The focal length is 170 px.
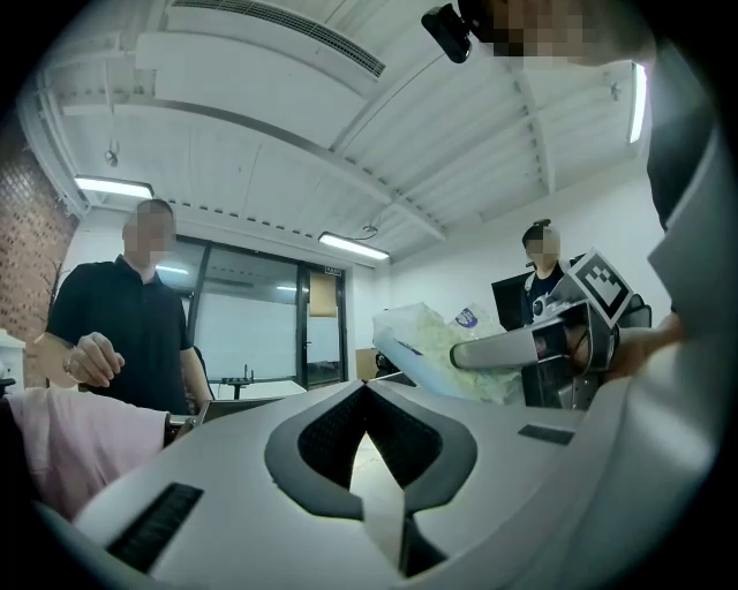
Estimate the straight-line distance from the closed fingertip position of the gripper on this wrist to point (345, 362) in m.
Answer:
3.674

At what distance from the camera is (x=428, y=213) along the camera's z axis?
2.630 meters

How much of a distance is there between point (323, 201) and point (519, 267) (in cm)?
298.4

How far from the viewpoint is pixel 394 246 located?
11.799 feet

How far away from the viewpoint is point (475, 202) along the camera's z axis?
2.298 metres

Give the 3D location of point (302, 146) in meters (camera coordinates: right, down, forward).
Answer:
(-0.619, -1.367, 1.258)

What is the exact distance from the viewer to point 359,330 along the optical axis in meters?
3.471

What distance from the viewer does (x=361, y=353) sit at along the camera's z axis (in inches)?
133.92

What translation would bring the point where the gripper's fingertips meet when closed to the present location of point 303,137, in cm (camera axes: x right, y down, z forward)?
(-63.8, -155.6, 115.3)

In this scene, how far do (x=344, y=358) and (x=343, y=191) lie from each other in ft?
10.049

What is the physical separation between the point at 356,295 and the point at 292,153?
106.86 inches

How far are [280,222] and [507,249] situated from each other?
3630mm

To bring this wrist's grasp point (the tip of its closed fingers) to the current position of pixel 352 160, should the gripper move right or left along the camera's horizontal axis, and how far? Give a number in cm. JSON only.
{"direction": "left", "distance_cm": 20.6}

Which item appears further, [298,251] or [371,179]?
[298,251]

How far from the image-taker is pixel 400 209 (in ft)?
7.409

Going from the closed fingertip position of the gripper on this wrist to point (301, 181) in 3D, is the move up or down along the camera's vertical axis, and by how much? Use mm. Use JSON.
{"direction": "up", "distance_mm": 1470}

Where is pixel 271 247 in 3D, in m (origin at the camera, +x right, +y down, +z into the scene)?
(-1.747, -0.852, 2.798)

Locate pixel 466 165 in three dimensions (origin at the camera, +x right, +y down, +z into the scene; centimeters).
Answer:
(117.8, -159.0, 167.7)

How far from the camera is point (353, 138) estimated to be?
1.401 meters

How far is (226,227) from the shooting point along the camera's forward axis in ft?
7.013

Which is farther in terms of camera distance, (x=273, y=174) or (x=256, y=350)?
(x=256, y=350)

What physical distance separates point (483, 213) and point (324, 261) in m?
3.100

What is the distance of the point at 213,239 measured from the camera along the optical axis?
87.98 inches

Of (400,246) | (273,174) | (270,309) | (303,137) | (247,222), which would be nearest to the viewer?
(303,137)

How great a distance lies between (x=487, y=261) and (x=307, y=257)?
3.182 meters

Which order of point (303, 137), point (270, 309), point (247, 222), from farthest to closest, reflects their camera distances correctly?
point (270, 309), point (247, 222), point (303, 137)

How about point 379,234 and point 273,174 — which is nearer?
point 273,174
